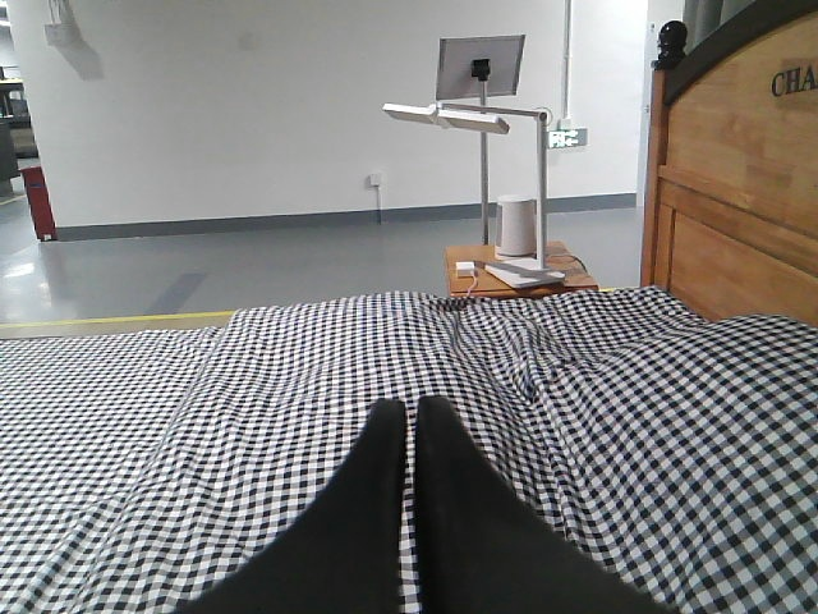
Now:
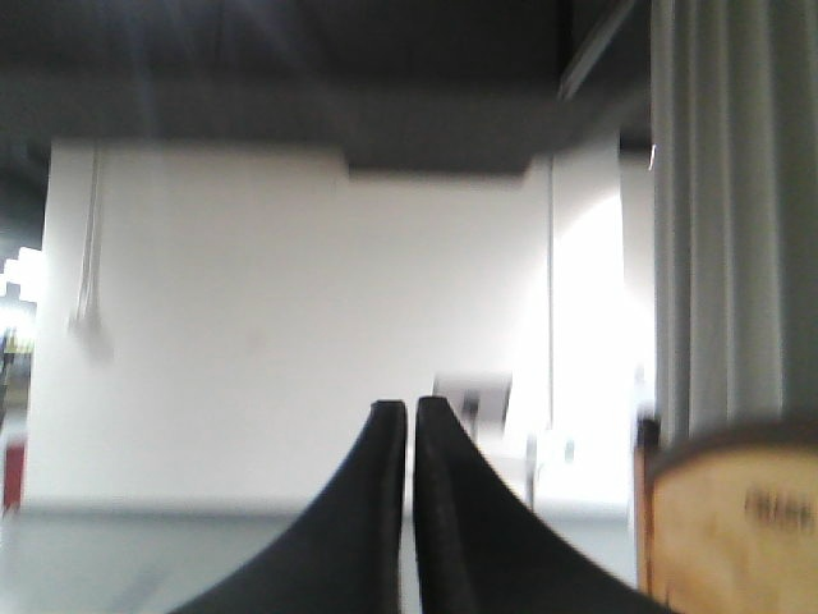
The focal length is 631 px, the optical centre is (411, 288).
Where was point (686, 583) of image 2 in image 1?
[696, 189]
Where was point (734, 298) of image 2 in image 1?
out of view
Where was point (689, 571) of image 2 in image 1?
[701, 176]
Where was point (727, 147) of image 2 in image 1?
out of view
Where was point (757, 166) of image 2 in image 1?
out of view
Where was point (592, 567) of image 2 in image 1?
on the gripper
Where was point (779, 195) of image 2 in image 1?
out of view
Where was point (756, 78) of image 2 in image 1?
out of view
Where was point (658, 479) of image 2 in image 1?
[678, 93]
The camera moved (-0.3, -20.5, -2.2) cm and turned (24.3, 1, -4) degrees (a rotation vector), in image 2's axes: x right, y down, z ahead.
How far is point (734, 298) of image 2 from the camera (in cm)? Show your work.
Same point in image 1: out of view, so can't triangulate
Estimated depth ≈ 151.4 cm
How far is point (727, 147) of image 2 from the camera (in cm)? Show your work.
Same point in image 1: out of view, so can't triangulate
Estimated depth ≈ 145.9 cm
